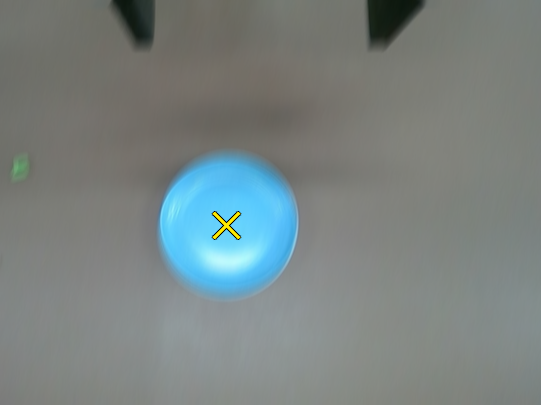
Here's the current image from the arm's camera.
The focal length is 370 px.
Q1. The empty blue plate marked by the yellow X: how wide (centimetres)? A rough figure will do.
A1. It measures about 20 centimetres.

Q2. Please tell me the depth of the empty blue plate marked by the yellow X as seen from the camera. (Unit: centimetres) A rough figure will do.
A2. I'd estimate 53 centimetres.

